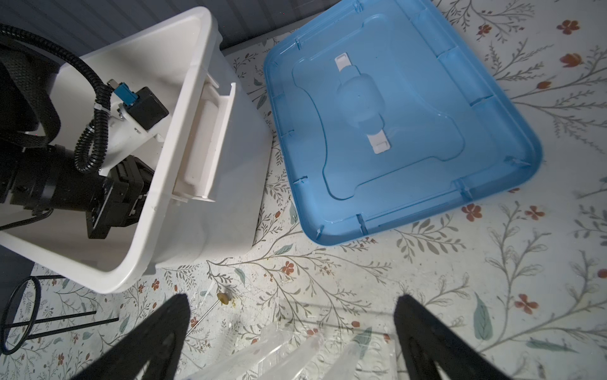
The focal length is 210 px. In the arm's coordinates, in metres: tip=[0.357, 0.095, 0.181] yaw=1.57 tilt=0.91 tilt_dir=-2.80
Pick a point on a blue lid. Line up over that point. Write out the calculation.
Blue lid: at (405, 136)
Going straight down, the gripper lands at: (347, 285)
Error right in the image ≈ 0.085 m
Error up in the image ≈ 0.154 m
Image right, in the arm's axes = (cos(yaw), sin(yaw)) = (cos(1.57), sin(1.57)) = (0.001, 1.000)
Image up, in the arm's axes = (-sin(yaw), cos(yaw)) = (-1.000, 0.001)
Move = error right × image right + error up × image up = 0.085 × (0.001, 1.000) + 0.154 × (-1.000, 0.001) = (-0.154, 0.085) m
Target = tip + move = (0.357, 0.095) + (-0.154, 0.085) = (0.203, 0.180) m
Distance to move = √((-0.154)² + 0.085²) = 0.176 m
Lined up to begin with (within 0.02 m)? 0.176 ≥ 0.02, so no
